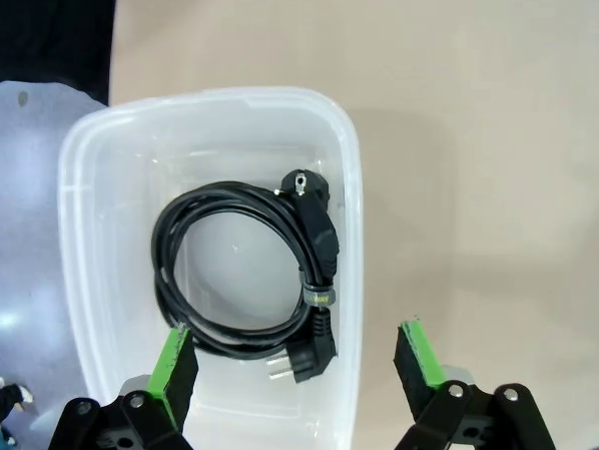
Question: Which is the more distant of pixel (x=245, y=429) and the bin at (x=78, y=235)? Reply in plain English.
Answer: As for pixel (x=245, y=429) and the bin at (x=78, y=235), the farther away is pixel (x=245, y=429).

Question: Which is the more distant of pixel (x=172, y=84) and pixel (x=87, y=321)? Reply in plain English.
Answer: As for pixel (x=172, y=84) and pixel (x=87, y=321), the farther away is pixel (x=172, y=84).

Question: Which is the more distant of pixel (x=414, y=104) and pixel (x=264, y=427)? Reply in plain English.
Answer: As for pixel (x=414, y=104) and pixel (x=264, y=427), the farther away is pixel (x=264, y=427).

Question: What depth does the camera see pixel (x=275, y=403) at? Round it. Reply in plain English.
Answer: The image puts pixel (x=275, y=403) at a depth of 34 cm.

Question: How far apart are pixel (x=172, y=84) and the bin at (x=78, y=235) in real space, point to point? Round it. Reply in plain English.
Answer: The actual distance between pixel (x=172, y=84) and the bin at (x=78, y=235) is close to 17 cm.

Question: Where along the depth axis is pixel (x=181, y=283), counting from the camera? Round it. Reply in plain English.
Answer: From the lens, pixel (x=181, y=283) is about 33 cm away.

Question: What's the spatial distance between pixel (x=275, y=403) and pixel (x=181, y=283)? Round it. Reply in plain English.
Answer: Measured point to point, pixel (x=275, y=403) and pixel (x=181, y=283) are 15 cm apart.

